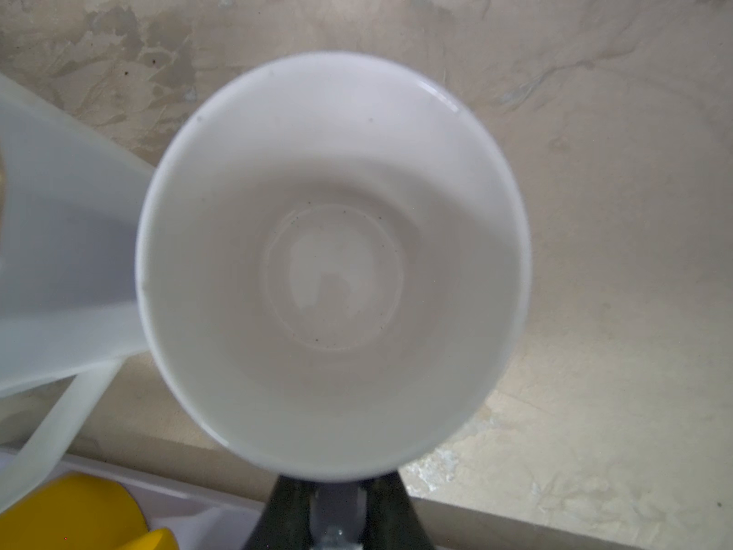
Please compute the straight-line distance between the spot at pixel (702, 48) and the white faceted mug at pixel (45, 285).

approx. 26.3 cm

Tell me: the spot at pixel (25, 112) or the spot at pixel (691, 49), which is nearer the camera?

the spot at pixel (25, 112)

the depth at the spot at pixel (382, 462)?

approx. 6.4 cm

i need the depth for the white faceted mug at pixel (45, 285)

approx. 6.0 cm

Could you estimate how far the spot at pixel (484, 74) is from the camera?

approx. 16.1 cm

